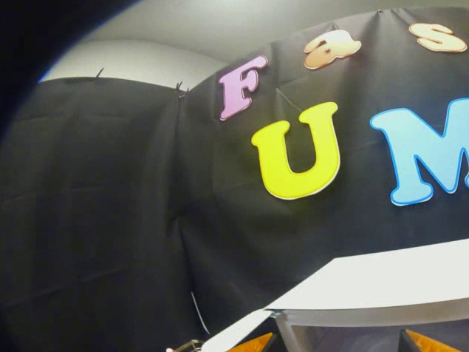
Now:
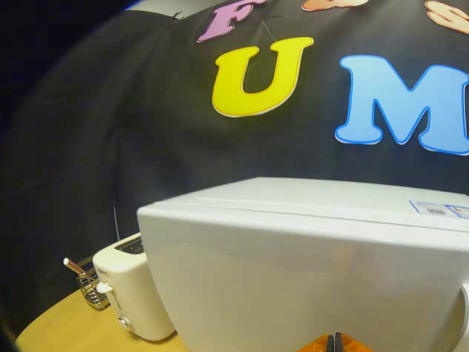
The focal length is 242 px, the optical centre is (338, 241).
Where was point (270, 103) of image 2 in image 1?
[322, 180]
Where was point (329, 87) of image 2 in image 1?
[369, 151]
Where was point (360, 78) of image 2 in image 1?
[394, 136]
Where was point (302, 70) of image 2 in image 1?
[339, 140]
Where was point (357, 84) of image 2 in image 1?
[394, 144]
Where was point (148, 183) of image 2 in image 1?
[224, 272]
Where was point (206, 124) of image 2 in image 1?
[267, 209]
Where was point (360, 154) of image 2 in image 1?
[419, 213]
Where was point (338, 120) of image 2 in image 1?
[389, 184]
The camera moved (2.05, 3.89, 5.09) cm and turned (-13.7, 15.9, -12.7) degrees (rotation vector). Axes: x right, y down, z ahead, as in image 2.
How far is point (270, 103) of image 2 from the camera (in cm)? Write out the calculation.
Match in image 1: (322, 180)
Lens distortion: too large to triangulate
Estimated depth ≈ 52.0 cm
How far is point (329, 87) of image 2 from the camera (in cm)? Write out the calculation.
Match in image 1: (369, 151)
Lens distortion: too large to triangulate
Estimated depth ≈ 49.5 cm
